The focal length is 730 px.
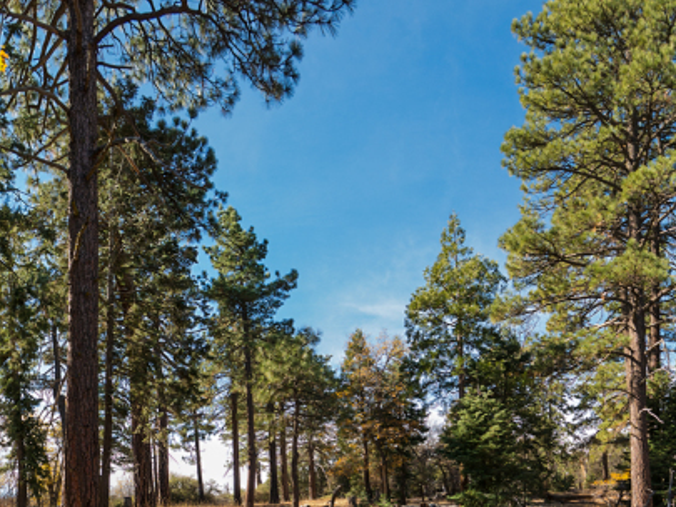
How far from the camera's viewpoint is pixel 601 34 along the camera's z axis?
20025mm

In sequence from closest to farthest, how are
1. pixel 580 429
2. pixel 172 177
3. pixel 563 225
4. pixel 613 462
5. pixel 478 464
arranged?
1. pixel 172 177
2. pixel 563 225
3. pixel 478 464
4. pixel 580 429
5. pixel 613 462

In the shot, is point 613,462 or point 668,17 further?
point 613,462

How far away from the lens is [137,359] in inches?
970

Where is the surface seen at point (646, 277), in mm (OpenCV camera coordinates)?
(7472, 546, 16397)

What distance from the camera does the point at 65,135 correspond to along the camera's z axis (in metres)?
16.0

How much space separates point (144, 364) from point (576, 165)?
1489cm

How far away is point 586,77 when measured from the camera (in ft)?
61.2

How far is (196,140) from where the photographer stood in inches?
784

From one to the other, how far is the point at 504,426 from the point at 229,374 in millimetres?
15176

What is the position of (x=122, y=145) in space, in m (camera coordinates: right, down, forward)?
(-3.49, -1.79, 13.90)

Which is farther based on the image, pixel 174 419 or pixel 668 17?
pixel 174 419

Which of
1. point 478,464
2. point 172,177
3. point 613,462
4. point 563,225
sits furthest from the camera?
point 613,462

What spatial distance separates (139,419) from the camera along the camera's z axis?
26968 millimetres

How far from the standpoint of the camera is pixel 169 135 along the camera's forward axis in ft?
60.2

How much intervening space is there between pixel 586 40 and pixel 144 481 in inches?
732

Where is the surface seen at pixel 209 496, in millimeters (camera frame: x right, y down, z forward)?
(-7191, 14536, 44854)

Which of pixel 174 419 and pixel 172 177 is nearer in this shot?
pixel 172 177

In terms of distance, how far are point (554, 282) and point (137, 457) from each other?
14173mm

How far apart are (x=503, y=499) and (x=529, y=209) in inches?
414

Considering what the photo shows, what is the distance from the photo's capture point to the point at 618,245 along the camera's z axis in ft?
62.2

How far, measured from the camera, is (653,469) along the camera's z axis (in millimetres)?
23106

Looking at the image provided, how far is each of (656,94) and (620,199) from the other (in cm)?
277
